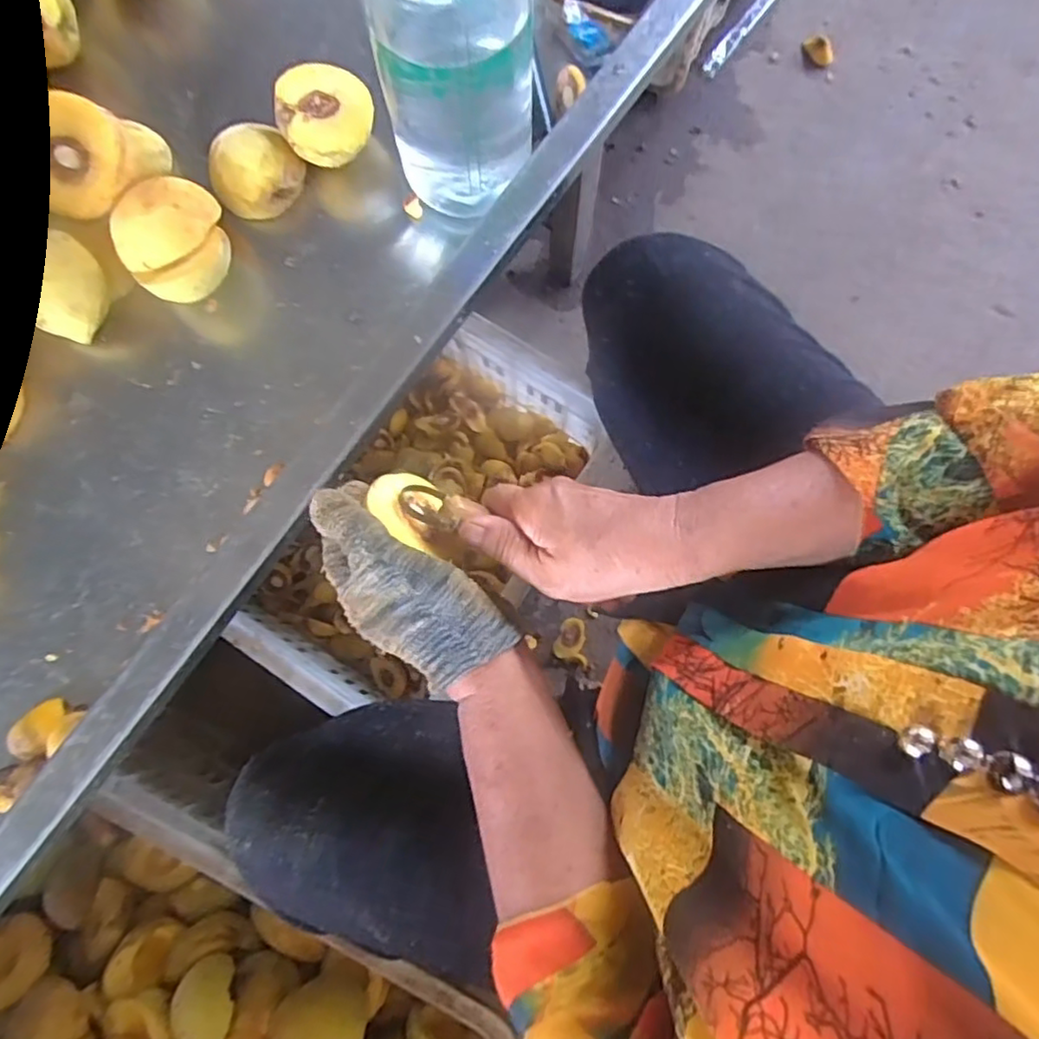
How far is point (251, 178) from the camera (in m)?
0.438
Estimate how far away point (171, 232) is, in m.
0.405
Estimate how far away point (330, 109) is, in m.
0.430
